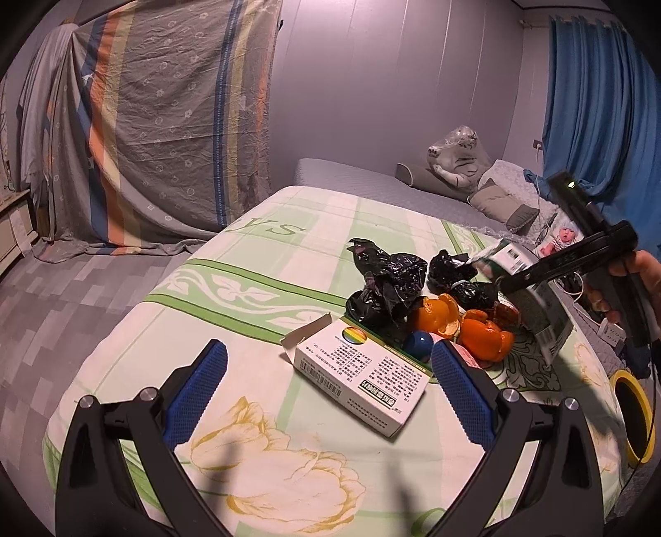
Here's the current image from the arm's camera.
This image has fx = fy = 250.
Input: Identify the one closer to the camera: the spot at (x=376, y=450) or the spot at (x=212, y=372).
Output: the spot at (x=212, y=372)
Input: Give the depth of the spot at (x=189, y=450) relative to the camera. (Unit: cm)
Output: 11.4 centimeters
Input: Estimate depth: the spot at (x=153, y=259). (Unit: cm)
Output: 117.7 centimeters
Input: Identify whichever of the spot at (x=494, y=306) and the spot at (x=340, y=95) lies farther from the camera.
Output: the spot at (x=340, y=95)
Input: What's the z-distance of the spot at (x=148, y=198) from the camera? (Unit: cm)
Output: 115.2 centimeters
Input: How far is the spot at (x=340, y=95) to the spot at (x=494, y=306)? (Unit: cm)
Output: 182.2 centimeters
Input: how far the spot at (x=212, y=372) from the spot at (x=153, y=259)
(Unit: cm)
Output: 144.5 centimeters
